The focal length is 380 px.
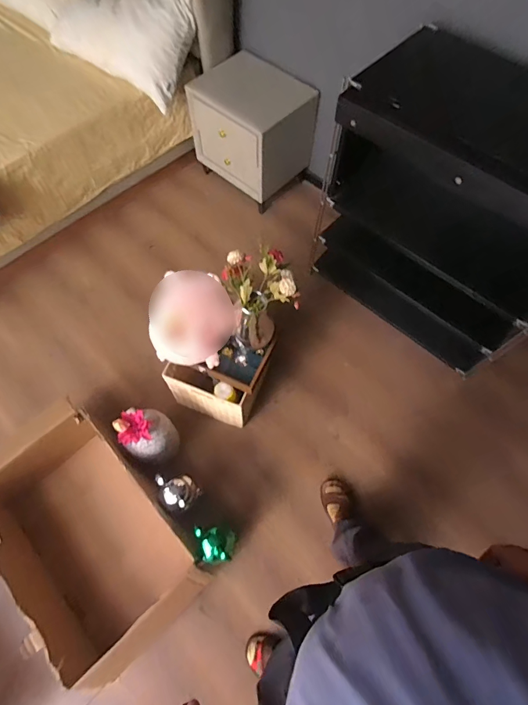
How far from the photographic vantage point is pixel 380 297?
60.41 inches

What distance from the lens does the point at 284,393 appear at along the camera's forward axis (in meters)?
1.487

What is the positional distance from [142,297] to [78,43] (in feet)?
3.577

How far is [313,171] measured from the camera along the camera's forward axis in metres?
1.932

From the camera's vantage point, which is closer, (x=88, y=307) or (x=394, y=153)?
(x=394, y=153)

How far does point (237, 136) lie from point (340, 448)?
4.453ft

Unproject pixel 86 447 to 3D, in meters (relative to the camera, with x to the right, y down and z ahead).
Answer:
(-0.651, 0.350, 1.395)

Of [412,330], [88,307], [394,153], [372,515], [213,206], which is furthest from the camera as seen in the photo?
[213,206]

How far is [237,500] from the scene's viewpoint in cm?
141.4

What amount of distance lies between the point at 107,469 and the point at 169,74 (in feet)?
5.235

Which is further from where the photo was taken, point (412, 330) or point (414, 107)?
point (412, 330)

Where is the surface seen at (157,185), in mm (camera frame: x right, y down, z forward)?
(-540, -852, 1906)

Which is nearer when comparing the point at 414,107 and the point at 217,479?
the point at 414,107

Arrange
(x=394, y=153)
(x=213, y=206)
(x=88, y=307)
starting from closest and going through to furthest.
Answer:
(x=394, y=153)
(x=88, y=307)
(x=213, y=206)

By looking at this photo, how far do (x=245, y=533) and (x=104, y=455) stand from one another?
60.6 cm

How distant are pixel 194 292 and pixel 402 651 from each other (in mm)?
965

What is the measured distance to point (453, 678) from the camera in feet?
0.834

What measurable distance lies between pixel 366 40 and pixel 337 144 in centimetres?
59.6

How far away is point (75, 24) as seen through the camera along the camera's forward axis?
1.565 m

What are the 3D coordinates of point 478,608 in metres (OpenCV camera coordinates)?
(0.180, 0.215, 0.317)

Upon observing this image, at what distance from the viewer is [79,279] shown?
1744 mm

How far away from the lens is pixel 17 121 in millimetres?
1480

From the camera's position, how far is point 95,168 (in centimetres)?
165.6
